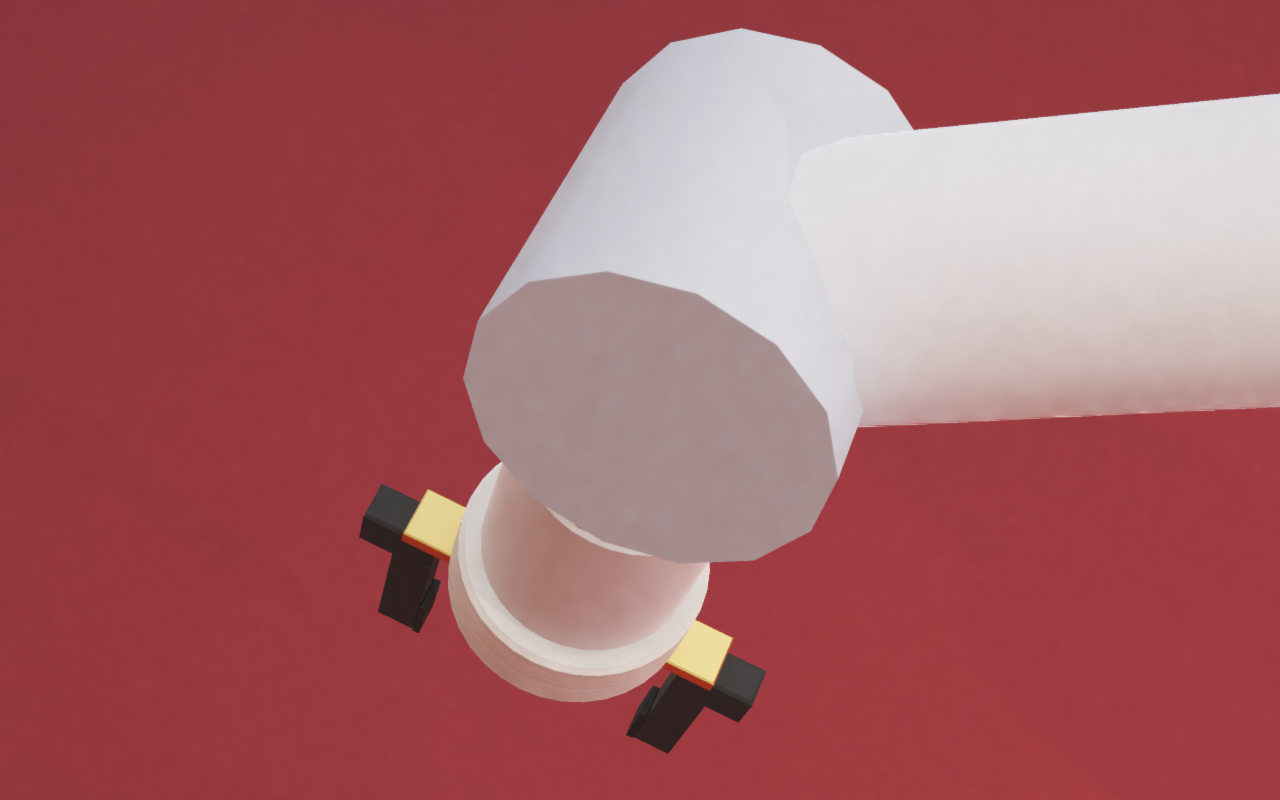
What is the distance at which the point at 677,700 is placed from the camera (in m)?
0.566

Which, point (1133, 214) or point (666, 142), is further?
point (666, 142)

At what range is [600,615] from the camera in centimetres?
48.1

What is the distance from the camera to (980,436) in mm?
831

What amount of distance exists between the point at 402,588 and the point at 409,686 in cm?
15.9

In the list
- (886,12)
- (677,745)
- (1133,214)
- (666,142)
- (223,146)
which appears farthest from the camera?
(886,12)

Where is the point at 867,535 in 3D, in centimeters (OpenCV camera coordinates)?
(9.7, 5.8, 78.9)

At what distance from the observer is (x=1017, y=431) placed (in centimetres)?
83.4

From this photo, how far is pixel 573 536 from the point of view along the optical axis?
0.446m

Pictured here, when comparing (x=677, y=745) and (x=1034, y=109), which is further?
(x=1034, y=109)

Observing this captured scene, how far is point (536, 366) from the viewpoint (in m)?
0.366

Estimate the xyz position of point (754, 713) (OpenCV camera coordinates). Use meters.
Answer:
(0.045, 0.122, 0.723)

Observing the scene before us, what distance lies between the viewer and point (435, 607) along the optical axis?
75.8 cm

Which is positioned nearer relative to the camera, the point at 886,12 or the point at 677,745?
the point at 677,745

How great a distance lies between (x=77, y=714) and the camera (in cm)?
71.8

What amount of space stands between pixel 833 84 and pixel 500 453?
10.4 centimetres

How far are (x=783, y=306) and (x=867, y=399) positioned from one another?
0.109ft

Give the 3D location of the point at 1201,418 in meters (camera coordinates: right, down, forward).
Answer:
(0.254, 0.008, 0.842)

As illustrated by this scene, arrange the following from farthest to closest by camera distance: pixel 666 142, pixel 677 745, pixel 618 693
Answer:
pixel 677 745 → pixel 618 693 → pixel 666 142

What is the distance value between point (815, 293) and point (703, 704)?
0.764ft

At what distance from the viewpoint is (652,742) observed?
0.601 metres

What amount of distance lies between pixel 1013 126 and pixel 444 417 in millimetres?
499
